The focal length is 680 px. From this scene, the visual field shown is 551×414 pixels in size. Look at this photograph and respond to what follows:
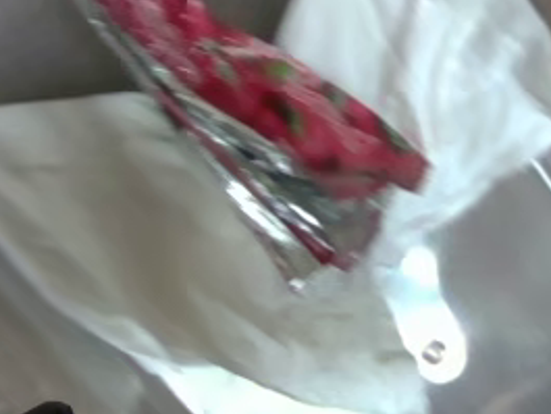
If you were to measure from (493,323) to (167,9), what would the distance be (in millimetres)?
168

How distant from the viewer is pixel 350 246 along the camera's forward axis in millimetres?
205

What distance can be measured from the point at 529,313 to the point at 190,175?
0.150m

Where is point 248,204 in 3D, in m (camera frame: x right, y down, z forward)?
(-0.007, -0.001, 0.200)

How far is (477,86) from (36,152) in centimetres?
13.1

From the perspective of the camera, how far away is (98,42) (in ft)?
0.766

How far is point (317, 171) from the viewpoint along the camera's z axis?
19.8cm

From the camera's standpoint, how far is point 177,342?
0.196 metres

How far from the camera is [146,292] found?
19.7cm

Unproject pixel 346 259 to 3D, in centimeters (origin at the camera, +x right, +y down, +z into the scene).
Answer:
(2.2, 1.6, 20.4)

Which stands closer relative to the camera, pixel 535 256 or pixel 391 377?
pixel 391 377

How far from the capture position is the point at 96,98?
7.97 inches

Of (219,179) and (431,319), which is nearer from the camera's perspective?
(219,179)

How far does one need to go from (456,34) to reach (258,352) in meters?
0.112

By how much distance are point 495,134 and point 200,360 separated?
116mm

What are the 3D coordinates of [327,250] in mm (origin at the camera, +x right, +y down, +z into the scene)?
(16, 13, 201)

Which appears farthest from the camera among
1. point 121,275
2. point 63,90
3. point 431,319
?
point 431,319

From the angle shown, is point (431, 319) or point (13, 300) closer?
point (13, 300)

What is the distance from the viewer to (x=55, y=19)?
232 millimetres

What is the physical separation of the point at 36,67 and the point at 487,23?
14.5 centimetres

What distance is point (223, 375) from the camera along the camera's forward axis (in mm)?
217

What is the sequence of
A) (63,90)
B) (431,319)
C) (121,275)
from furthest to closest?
(431,319) → (63,90) → (121,275)

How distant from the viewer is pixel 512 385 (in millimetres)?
262
